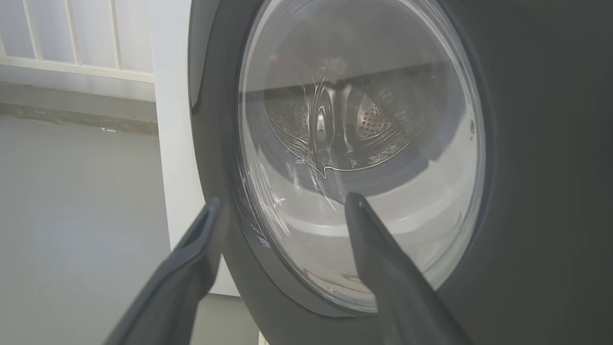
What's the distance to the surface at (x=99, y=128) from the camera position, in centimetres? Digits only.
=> 124.0
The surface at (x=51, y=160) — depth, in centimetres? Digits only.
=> 99.2
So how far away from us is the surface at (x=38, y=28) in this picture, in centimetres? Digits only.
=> 109.5
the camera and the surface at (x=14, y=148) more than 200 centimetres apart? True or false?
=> False
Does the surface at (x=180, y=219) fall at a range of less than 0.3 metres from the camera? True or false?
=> False
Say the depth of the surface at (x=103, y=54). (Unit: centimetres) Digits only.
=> 115.8
